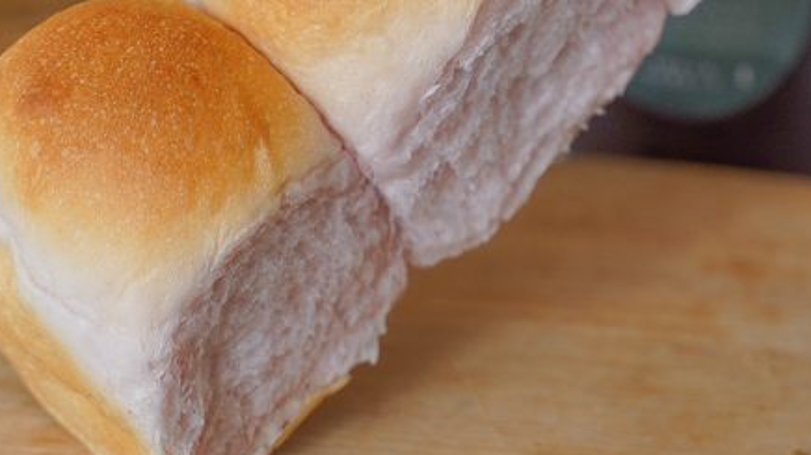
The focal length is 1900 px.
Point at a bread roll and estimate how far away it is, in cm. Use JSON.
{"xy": [160, 242], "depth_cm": 22.8}
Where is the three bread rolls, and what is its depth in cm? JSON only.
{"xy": [387, 10], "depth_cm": 23.1}
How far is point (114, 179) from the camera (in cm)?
23.0
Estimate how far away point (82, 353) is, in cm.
23.6
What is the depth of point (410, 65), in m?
0.233
